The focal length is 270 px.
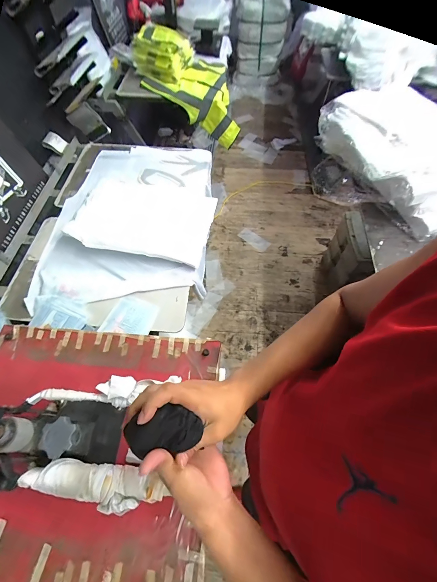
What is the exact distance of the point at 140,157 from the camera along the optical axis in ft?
3.658

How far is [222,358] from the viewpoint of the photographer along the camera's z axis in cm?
147.6

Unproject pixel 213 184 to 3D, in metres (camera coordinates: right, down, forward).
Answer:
(-0.038, -0.843, 2.110)

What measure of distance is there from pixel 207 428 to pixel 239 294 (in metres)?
1.393

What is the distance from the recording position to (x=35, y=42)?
101.4 centimetres

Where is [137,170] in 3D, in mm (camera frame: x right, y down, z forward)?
(-331, -489, 1084)

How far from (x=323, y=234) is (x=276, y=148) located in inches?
43.44

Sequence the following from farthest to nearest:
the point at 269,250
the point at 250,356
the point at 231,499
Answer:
the point at 269,250
the point at 250,356
the point at 231,499

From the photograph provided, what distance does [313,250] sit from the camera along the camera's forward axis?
1922 millimetres

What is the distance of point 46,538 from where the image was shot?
41.2 cm

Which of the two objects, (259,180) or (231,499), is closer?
(231,499)

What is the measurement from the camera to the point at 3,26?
863 mm

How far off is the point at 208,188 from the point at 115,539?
40.33 inches

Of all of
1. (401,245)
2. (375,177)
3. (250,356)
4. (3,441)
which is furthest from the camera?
(250,356)

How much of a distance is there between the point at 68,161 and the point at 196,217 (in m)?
0.632

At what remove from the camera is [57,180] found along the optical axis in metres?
1.074

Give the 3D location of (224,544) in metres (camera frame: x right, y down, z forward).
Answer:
(0.007, 0.279, 0.294)

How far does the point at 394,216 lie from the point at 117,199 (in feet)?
3.338

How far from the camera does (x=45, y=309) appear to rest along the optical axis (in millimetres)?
775

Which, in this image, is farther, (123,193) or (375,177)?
(123,193)

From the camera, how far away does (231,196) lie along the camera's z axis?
7.021 ft

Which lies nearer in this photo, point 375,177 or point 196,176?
point 375,177

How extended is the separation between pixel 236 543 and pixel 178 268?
0.672m
